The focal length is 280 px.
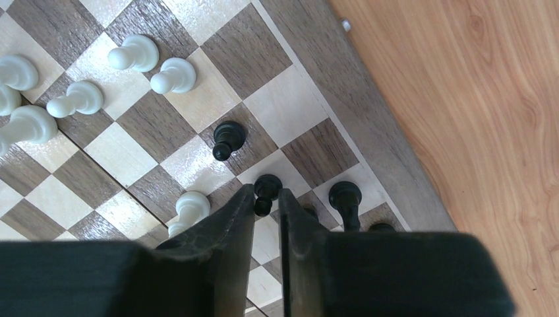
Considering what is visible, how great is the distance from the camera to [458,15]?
137 mm

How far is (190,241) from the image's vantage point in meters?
0.075

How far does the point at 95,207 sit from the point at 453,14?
0.223 metres

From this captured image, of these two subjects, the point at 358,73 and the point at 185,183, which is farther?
the point at 185,183

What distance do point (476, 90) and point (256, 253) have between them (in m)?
0.159

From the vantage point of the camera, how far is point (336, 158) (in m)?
0.148

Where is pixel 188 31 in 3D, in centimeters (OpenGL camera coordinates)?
(-3.9, 5.5, -12.3)

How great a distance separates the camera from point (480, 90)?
0.501 ft

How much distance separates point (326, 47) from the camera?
124 millimetres

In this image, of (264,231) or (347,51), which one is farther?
(264,231)

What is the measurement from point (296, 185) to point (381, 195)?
4.8 cm

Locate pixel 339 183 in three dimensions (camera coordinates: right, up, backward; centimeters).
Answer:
(3.4, -1.4, -15.4)

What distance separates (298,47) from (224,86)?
0.126 ft

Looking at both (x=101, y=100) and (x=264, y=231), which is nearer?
(x=101, y=100)

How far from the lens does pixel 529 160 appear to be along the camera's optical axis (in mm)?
170

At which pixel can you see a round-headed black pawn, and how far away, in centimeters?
[267,186], 14.9 centimeters

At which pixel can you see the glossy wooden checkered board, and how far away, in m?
(366, 125), 0.140 m

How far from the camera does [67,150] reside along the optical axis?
0.153 metres

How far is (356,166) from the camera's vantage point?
0.150 metres
